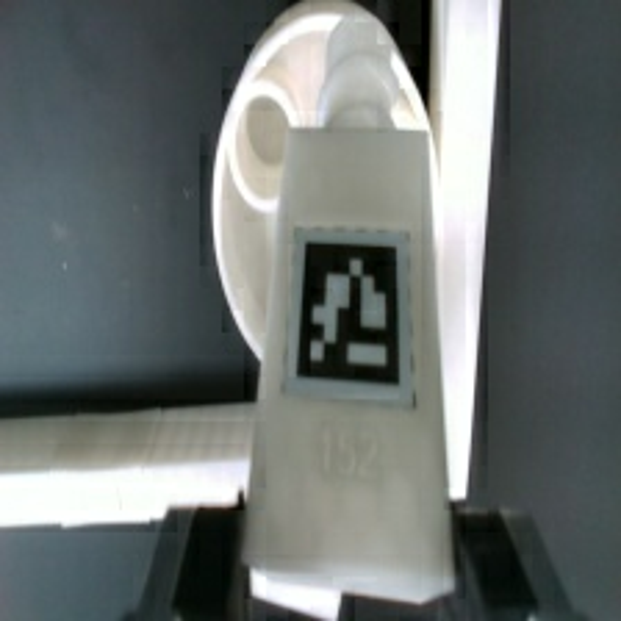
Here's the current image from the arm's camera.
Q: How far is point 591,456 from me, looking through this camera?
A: 26.2 cm, roughly.
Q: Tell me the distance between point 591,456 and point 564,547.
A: The distance is about 4.1 cm.
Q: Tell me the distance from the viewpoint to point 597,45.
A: Roughly 20.4 cm from the viewpoint.
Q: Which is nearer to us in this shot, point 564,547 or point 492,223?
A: Point 492,223, by the look of it.
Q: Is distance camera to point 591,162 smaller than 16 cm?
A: no
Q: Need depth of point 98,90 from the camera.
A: 21.2 cm.
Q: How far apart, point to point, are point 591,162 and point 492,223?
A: My estimate is 4.9 cm.
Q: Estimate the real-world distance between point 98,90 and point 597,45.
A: Around 23.6 cm.
